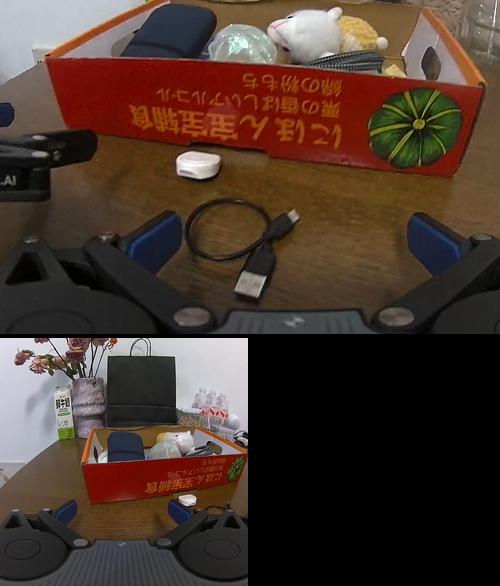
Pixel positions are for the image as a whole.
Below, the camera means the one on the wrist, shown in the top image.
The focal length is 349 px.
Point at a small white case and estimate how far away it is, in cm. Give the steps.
Pixel: (197, 165)
Opposite edges: (174, 162), (219, 169)
Size in the image = √((219 − 174)² + (169 − 162)²) = 46 px
Real size ≈ 3.0 cm
Depth = focal length × real size / size in the image = 349 × 3.0 / 46 = 22.8 cm
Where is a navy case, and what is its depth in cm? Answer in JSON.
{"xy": [174, 35], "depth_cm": 28.9}
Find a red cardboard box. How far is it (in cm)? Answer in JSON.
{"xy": [258, 117], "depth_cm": 22.0}
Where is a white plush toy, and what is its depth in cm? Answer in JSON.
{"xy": [309, 33], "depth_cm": 27.8}
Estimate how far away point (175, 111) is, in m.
0.228
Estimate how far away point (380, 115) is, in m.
0.205
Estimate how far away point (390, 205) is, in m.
0.203
